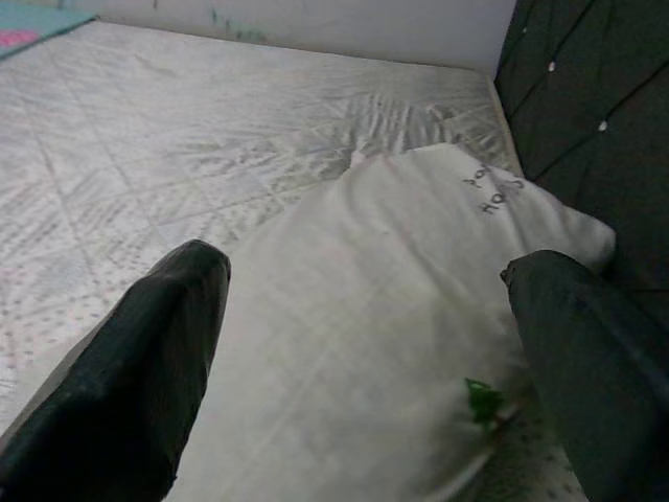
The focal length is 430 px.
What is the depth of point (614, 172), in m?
0.520
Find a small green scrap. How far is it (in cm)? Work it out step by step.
Position in the image: (483, 397)
Opposite edges: (472, 419), (487, 385)
Size in pixels = √((487 − 472)² + (419 − 385)²) = 37 px
True size ≈ 2.9 cm
Depth = focal length × true size / size in pixels = 430 × 2.9 / 37 = 33.7 cm
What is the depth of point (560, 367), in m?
0.082
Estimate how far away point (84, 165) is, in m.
0.742
